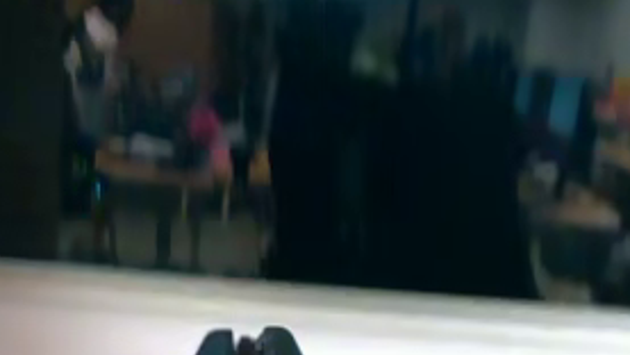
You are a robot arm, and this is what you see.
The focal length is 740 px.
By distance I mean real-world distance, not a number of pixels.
How far is the spot at <221, 217> located from the spot at <139, 267>? Somewhere around 4.7 inches.
What distance is the spot at <98, 344> from the camera at? 33.9 inches or so.
Find the distance between the spot at <558, 205> and the camera. Maybe 34.9 inches.
What's the range from the camera to the spot at <260, 23>? The spot at <260, 23> sits about 32.9 inches away.
Next, the distance between the spot at <260, 23> and the spot at <558, 205>. Around 15.9 inches, point to point.
I'd like the distance from the camera to the spot at <369, 85>. The depth is 33.6 inches.
The spot at <221, 217> — depth? 34.9 inches or so.
Determine the distance from the spot at <210, 267> to the spot at <369, 85>. That's roughly 11.4 inches.
